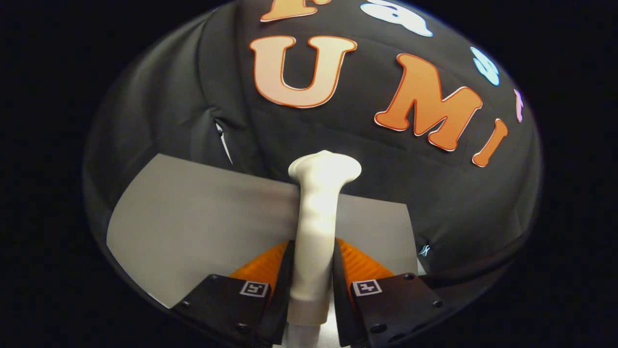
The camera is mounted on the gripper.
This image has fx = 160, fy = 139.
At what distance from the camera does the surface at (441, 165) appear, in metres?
Estimated at 0.439 metres.
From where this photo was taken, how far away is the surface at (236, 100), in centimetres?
Depth: 50.6 centimetres.
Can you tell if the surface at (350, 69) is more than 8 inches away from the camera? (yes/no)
Yes
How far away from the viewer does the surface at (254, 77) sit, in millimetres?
399 millimetres.
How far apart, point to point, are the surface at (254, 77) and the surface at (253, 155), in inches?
They're about 16.4 inches apart.
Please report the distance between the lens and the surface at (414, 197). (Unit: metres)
Estimated at 0.574 metres.
